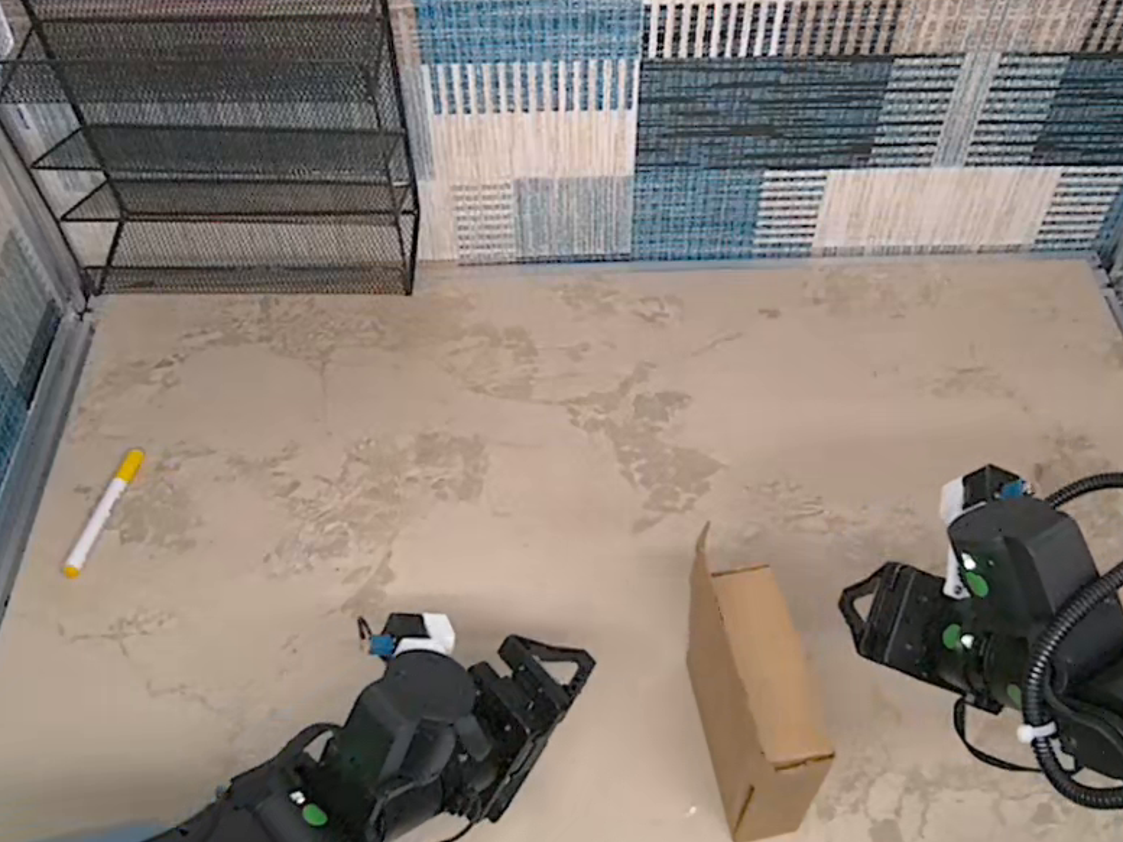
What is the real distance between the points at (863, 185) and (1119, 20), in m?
0.291
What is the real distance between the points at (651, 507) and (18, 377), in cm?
67.7
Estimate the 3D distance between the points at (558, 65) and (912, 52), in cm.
35.4
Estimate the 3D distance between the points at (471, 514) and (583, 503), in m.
0.106
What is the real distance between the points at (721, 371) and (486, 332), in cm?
25.5
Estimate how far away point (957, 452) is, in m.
1.095
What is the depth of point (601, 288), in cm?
122.9
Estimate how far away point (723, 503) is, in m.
1.048
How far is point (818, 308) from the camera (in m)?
1.213
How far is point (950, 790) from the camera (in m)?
0.870
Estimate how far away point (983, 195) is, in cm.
123.1
